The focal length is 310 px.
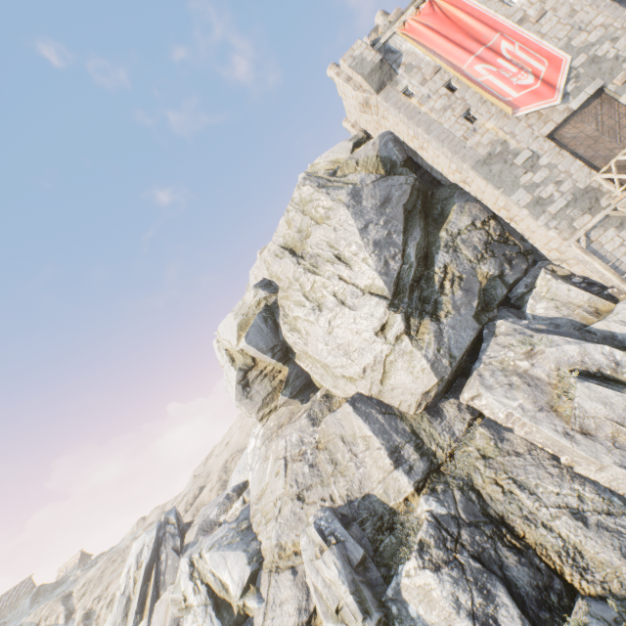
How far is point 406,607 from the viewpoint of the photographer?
32.9ft

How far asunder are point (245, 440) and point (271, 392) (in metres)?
28.3

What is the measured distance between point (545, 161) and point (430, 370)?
35.1ft

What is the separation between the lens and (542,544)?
32.2ft

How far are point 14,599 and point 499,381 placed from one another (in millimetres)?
120167

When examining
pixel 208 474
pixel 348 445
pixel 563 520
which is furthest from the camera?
pixel 208 474

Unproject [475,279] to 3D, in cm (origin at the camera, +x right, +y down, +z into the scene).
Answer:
(774, -160, 1487)

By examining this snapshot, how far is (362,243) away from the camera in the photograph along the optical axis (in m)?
15.6

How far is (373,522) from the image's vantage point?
12477mm

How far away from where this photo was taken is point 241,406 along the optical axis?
2170cm

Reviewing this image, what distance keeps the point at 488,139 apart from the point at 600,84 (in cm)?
468

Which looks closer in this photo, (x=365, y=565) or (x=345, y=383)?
(x=365, y=565)

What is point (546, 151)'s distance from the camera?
46.1 ft

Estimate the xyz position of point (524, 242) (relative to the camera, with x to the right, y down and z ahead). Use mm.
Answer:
(10577, -3542, 15633)

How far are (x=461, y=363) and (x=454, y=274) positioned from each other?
13.8ft

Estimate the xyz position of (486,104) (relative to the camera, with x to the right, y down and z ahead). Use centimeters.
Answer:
(833, -1002, 1502)

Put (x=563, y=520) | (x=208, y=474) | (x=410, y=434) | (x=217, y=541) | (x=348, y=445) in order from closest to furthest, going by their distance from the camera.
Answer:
1. (x=563, y=520)
2. (x=410, y=434)
3. (x=348, y=445)
4. (x=217, y=541)
5. (x=208, y=474)

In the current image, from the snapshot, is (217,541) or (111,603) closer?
(217,541)

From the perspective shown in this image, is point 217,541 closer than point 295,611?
No

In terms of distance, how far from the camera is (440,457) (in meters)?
12.9

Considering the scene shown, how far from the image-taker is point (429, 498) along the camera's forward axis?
38.3ft

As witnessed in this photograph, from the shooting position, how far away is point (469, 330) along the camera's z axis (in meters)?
14.0

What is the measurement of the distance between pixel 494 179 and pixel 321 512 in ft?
54.2
